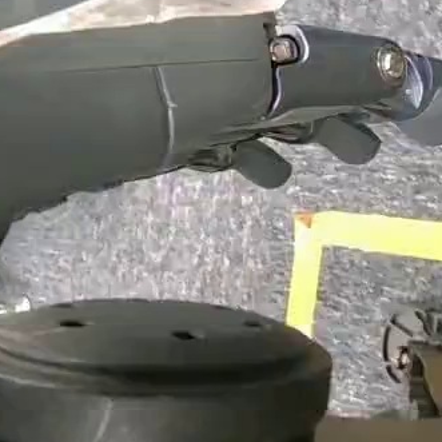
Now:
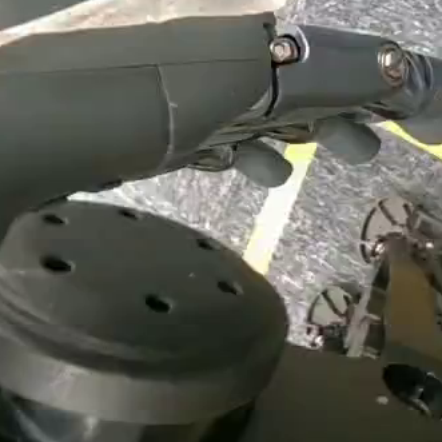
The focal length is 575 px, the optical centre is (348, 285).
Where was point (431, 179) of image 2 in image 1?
[434, 282]
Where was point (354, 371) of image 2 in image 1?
[416, 427]
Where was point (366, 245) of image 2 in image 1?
[391, 363]
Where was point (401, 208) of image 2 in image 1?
[414, 317]
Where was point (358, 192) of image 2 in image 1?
[368, 319]
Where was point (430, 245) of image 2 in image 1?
out of view
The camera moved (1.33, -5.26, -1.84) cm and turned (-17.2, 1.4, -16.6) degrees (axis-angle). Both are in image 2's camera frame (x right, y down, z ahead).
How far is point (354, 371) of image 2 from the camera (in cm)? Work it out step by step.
In image 1: (416, 427)
Lens distortion: small
Corrected for the turn = (416, 427) rotated by (17.2, -1.4, 16.6) degrees = (383, 265)
Parallax in y = 265 − 371 = -106 px
Pixels from centre = 265 − 285 = -20 px
Depth = (focal length × move down − pixels from centre × move ahead) ÷ parallax = (575 × (-5.26) − (-20) × (-1.84)) ÷ (-106) = (-3024.5 − 36.8) ÷ (-106) = -3061.3 ÷ (-106) = 28.9 cm
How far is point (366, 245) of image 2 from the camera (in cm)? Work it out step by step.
In image 1: (391, 363)
Lens distortion: small
Corrected for the turn = (391, 363) rotated by (17.2, -1.4, 16.6) degrees = (378, 199)
Parallax in y = 199 − 245 = -46 px
Pixels from centre = 199 − 285 = -86 px
Depth = (focal length × move down − pixels from centre × move ahead) ÷ parallax = (575 × (-5.26) − (-86) × (-1.84)) ÷ (-46) = (-3024.5 − 158.24) ÷ (-46) = -3182.74 ÷ (-46) = 69.2 cm
